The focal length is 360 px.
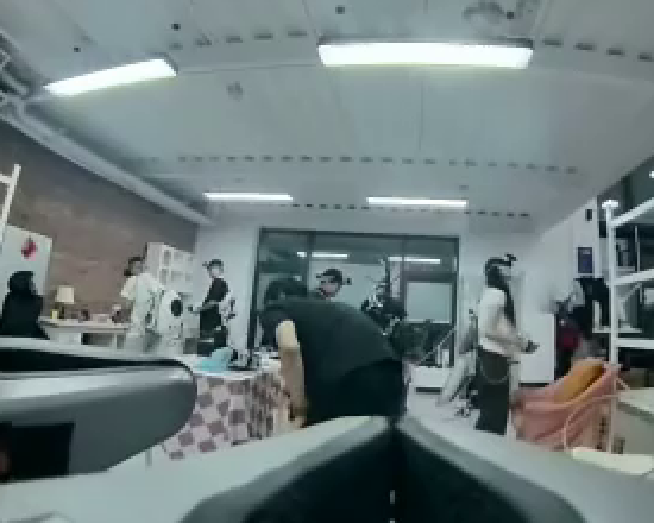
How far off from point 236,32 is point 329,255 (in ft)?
11.706

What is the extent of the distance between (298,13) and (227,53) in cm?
64.1

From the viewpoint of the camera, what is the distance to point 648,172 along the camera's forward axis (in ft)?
16.197

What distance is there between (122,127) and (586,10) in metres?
4.377

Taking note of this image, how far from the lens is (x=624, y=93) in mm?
1967

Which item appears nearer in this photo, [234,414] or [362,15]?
[234,414]

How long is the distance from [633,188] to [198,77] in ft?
23.133

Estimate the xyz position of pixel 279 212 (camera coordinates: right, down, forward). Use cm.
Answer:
(-75.7, -76.0, 564.4)

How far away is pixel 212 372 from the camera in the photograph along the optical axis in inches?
68.03

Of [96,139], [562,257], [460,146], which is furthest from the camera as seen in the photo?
[562,257]

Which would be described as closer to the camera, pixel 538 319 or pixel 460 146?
pixel 460 146

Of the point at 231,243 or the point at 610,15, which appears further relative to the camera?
the point at 231,243

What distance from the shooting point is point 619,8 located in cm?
132.5

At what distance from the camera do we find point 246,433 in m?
1.556

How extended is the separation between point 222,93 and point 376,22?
159.7 cm

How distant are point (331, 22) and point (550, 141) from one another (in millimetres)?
2336

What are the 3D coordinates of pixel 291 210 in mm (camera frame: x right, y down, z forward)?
(-568, -796, 5618)

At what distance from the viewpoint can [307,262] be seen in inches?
214.35

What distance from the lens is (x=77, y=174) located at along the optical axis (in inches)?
152.50

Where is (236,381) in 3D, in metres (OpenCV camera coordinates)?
(-0.421, 0.547, 1.620)

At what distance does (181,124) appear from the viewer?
3584 millimetres

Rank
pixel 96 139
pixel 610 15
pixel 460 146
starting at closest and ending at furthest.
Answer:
1. pixel 610 15
2. pixel 460 146
3. pixel 96 139

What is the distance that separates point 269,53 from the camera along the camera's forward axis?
7.386ft
